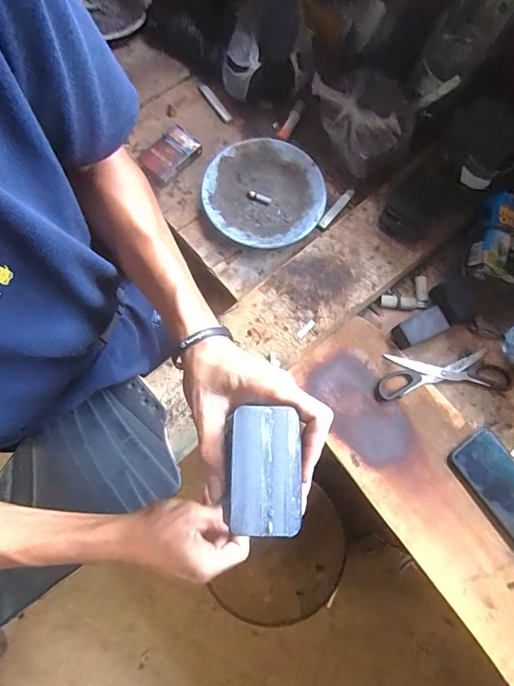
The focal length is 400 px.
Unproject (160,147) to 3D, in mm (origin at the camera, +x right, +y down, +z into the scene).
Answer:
(-155, -315, 643)

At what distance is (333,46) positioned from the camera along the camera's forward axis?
73.2 cm

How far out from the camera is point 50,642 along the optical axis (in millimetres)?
1194

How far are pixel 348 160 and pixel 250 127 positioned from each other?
0.607 ft

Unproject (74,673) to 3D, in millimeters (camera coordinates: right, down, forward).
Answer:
(-544, 986, 1188)

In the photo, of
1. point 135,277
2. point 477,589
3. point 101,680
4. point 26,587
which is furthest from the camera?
point 101,680

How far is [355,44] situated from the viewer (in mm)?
703

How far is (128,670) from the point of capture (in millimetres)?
1193

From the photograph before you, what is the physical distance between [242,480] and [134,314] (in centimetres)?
32.8

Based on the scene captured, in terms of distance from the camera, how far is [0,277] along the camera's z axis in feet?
0.922

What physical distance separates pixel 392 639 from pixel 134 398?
1.196 metres

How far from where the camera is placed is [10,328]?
0.314 meters

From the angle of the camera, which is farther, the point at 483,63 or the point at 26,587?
the point at 483,63

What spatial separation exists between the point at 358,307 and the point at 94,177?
0.403 m

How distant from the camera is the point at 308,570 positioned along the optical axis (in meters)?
0.921

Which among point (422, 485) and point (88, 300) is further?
point (422, 485)

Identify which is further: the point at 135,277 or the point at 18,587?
the point at 18,587

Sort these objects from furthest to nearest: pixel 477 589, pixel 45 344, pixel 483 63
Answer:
1. pixel 483 63
2. pixel 477 589
3. pixel 45 344

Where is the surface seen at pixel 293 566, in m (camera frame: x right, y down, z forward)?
(0.084, 0.517, 0.921)

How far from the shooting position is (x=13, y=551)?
1.126 feet

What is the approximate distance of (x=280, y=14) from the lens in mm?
744

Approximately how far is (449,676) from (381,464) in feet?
3.402

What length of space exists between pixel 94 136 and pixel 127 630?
1382mm
